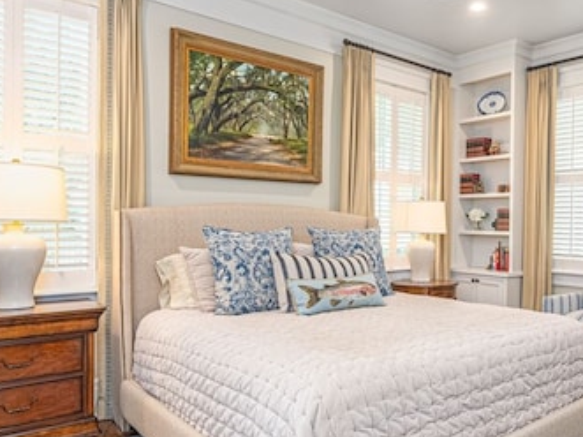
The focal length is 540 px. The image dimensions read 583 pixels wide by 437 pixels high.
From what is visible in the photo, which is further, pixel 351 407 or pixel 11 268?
pixel 11 268

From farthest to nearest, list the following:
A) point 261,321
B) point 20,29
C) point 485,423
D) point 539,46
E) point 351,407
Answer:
1. point 539,46
2. point 20,29
3. point 261,321
4. point 485,423
5. point 351,407

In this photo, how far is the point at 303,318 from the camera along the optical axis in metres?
2.95

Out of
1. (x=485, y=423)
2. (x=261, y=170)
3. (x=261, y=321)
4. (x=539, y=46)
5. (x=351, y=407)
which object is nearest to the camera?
(x=351, y=407)

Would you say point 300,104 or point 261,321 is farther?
point 300,104

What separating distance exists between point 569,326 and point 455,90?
3.56 metres

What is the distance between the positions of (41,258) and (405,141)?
11.2ft

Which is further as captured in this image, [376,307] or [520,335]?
[376,307]

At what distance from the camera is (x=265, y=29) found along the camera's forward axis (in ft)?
14.1

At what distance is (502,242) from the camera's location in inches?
207

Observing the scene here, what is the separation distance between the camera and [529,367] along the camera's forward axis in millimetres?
2343

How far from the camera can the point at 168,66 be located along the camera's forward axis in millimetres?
3902

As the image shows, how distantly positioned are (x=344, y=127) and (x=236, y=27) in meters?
1.16

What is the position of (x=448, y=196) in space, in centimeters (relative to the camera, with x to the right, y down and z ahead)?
(165, -23, 551)

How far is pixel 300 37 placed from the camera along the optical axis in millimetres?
4473

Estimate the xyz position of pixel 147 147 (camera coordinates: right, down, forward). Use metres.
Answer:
(-0.93, -0.47, 3.84)

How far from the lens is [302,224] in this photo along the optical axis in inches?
167

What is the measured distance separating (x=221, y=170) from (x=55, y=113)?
1.08 meters

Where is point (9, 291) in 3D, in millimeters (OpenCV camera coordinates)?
(-1409, 378, 3051)

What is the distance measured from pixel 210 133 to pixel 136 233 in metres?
0.94

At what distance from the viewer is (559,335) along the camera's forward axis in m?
2.53

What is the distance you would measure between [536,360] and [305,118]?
9.08ft

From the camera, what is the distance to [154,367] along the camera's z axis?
2.96m
